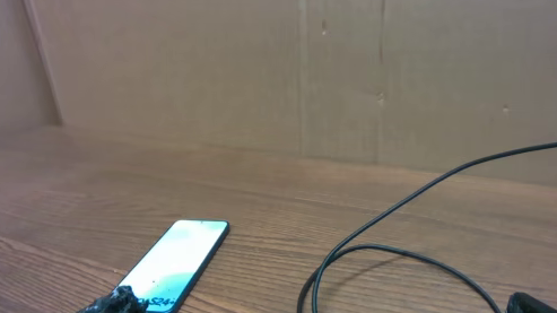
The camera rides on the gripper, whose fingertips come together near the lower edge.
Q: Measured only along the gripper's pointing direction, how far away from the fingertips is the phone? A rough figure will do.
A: 9 inches
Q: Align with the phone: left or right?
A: left
